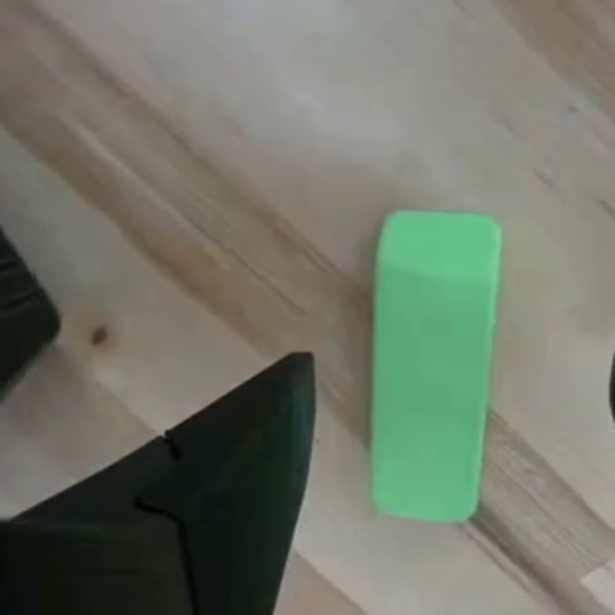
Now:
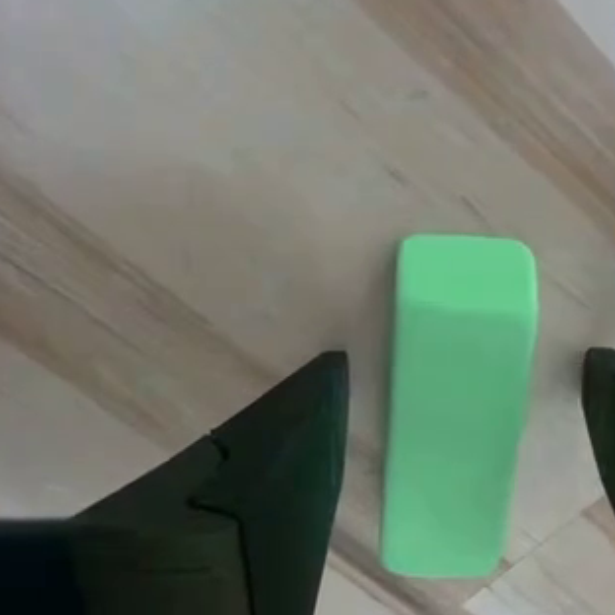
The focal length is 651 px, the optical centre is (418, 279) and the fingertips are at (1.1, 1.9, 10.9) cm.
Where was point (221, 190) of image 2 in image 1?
[389, 185]
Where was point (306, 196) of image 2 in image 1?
[462, 193]
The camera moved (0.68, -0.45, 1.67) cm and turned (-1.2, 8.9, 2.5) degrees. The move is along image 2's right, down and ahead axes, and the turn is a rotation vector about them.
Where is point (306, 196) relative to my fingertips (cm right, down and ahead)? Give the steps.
Same point in image 1: (462, 193)
Lens distortion: small
With the camera's turn undone = (462, 193) rotated by (1.2, -8.9, -2.5) degrees = (357, 179)
Parallax in x = 357 - 306 = 51 px
Pixels from centre = 357 - 418 = -61 px
Depth = (focal length * move right - pixels from centre * move ahead) / parallax = (651 * 0.68 - (-61) * 1.67) / 51 = (442.68 - (-101.87)) / 51 = 544.55 / 51 = 10.7 cm
Right of the camera = (x - centre x) * depth / focal length = (306 - 418) * 10.7 / 651 = -1.8 cm
Down from the camera = (y - centre y) * depth / focal length = (196 - 279) * 10.7 / 651 = -1.4 cm
From the fingertips = (right, down, depth) - fingertips = (-1.8, -1.4, 10.7) - (1.1, 1.9, 10.9) = (-2.9, -3.3, -0.2) cm
Between the fingers? no
